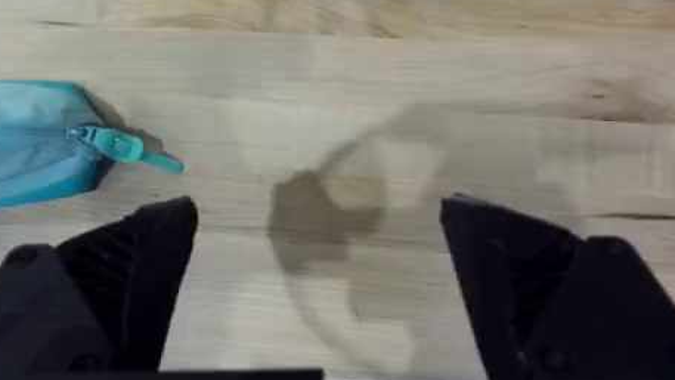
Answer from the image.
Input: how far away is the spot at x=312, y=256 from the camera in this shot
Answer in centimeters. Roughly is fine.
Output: 36 centimeters.
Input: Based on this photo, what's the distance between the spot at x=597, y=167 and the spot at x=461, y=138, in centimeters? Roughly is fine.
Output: 9 centimeters.
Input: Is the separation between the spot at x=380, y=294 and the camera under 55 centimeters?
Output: Yep.
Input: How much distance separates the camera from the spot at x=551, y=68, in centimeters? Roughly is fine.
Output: 34 centimeters.
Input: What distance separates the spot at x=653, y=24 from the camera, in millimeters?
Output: 338 millimeters.
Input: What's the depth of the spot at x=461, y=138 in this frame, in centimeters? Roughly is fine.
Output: 35 centimeters.
